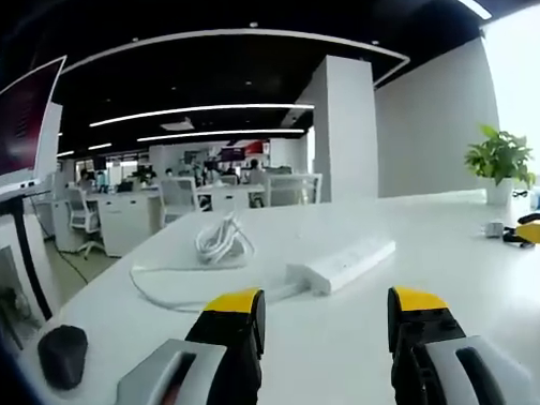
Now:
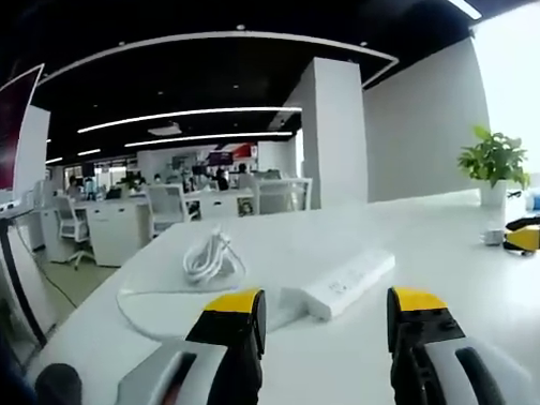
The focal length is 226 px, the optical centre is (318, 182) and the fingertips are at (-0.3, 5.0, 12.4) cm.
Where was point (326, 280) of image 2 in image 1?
[329, 258]
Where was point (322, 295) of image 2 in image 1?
[324, 270]
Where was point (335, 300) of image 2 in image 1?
[336, 275]
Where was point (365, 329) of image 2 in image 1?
[363, 303]
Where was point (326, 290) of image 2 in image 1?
[328, 267]
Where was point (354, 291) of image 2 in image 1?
[354, 269]
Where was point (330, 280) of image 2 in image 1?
[332, 258]
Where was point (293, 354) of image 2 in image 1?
[294, 329]
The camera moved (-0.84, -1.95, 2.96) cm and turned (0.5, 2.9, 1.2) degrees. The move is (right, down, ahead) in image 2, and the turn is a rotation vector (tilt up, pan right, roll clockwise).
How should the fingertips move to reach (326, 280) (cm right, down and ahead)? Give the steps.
Same point in image 1: (329, 258)
Lens distortion: too large to triangulate
Depth by eye ~ 29.4 cm
Right of the camera ~ 1.1 cm
Down from the camera ~ 13.7 cm
From the fingertips = (right, down, depth) - fingertips = (1.1, 13.7, 29.4) - (-0.3, 5.0, 12.4) = (1.4, 8.7, 17.0) cm
Between the fingers? no
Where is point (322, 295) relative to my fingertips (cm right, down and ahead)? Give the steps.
Same point in image 1: (324, 270)
Lens distortion: too large to triangulate
Depth by eye ~ 26.4 cm
Right of the camera ~ 0.5 cm
Down from the camera ~ 14.6 cm
From the fingertips = (right, down, depth) - fingertips = (0.5, 14.6, 26.4) - (-0.3, 5.0, 12.4) = (0.8, 9.6, 14.0) cm
Between the fingers? no
